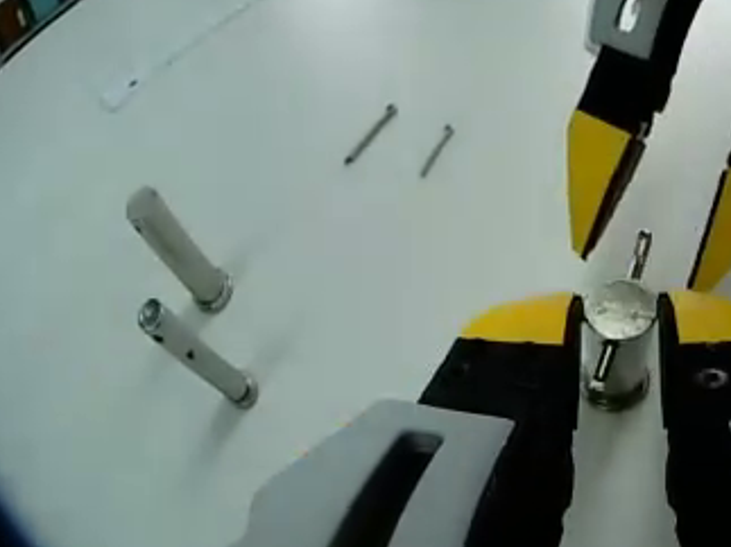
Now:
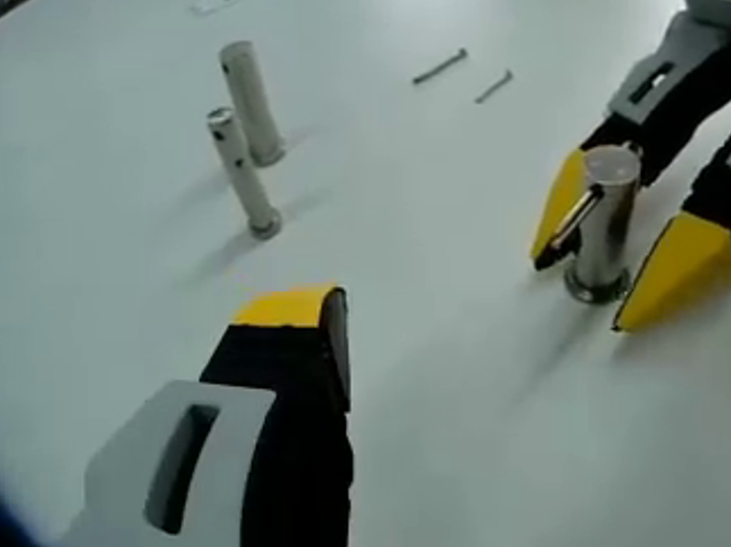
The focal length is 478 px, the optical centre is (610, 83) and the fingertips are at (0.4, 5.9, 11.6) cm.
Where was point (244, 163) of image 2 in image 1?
[195, 350]
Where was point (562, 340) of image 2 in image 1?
[600, 450]
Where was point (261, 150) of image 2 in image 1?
[205, 294]
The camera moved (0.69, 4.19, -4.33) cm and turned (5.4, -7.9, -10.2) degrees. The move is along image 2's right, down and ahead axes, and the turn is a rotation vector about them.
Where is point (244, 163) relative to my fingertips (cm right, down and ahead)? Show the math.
In image 1: (195, 350)
Lens distortion: too large to triangulate
Depth by eye: about 15.1 cm
Right of the camera: about -15.0 cm
Down from the camera: about 3.3 cm
From the fingertips = (right, down, depth) - fingertips = (-15.0, 3.3, 15.1) - (0.4, 5.9, 11.6) = (-15.4, -2.6, 3.5) cm
If I closed now, would that point be between the fingertips? no
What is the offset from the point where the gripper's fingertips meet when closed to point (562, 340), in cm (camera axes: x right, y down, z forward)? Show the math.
In image 1: (600, 450)
Lens distortion: too large to triangulate
Depth by eye: about 15.9 cm
Right of the camera: about -1.8 cm
Down from the camera: about 9.6 cm
From the fingertips = (right, down, depth) - fingertips = (-1.8, 9.6, 15.9) - (0.4, 5.9, 11.6) = (-2.2, 3.7, 4.3) cm
If I closed now, would that point be between the fingertips? no
